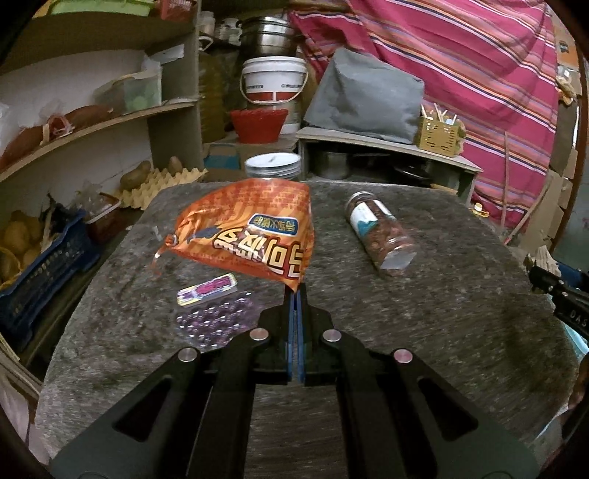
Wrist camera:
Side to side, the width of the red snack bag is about 50 mm.
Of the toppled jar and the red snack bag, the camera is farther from the toppled jar.
